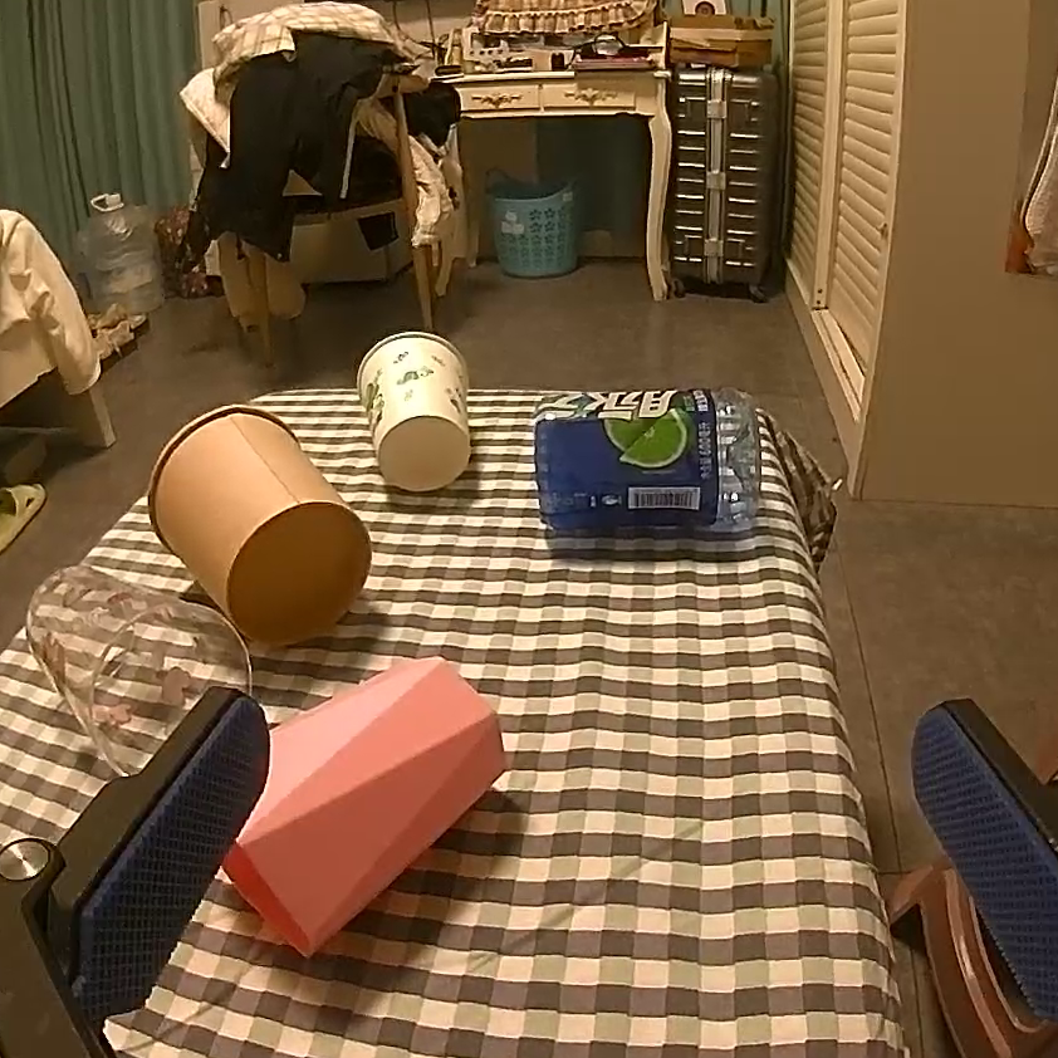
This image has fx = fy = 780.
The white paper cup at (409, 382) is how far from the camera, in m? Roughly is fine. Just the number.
0.44
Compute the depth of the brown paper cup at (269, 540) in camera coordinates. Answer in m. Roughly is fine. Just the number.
0.30
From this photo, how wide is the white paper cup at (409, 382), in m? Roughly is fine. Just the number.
0.06
